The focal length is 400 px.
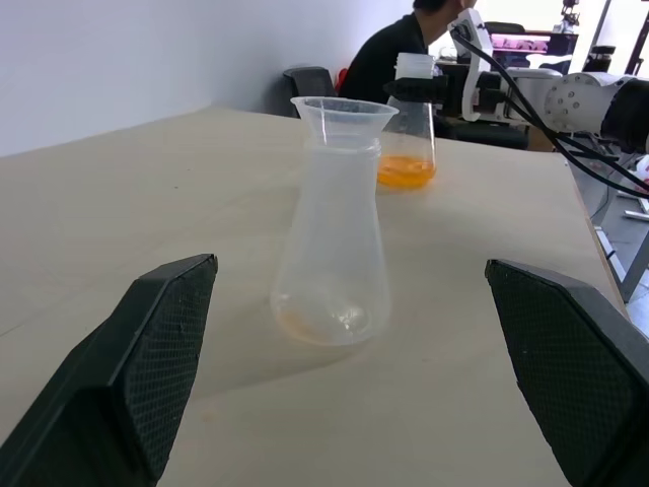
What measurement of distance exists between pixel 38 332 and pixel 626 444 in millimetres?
323

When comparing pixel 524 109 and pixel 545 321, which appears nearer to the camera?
pixel 545 321

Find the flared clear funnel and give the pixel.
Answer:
(345, 115)

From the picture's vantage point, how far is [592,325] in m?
0.07

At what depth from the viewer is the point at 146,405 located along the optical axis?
64 mm

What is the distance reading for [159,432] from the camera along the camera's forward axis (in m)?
0.07

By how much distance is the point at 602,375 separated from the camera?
0.205 ft

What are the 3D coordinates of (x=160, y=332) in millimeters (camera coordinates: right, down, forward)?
(-28, 15, 68)

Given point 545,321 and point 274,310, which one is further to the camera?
point 274,310

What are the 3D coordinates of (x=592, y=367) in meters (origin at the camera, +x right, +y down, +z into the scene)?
(0.043, 0.020, 0.064)

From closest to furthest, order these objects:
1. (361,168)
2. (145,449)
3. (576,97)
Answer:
(145,449) < (361,168) < (576,97)

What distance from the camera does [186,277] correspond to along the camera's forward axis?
81mm

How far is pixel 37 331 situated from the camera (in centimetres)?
27.2

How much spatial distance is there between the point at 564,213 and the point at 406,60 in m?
0.27

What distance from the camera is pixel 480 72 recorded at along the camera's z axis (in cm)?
39.8

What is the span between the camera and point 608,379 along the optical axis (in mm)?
61

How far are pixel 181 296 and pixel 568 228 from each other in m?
0.49

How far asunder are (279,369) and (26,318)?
0.19m
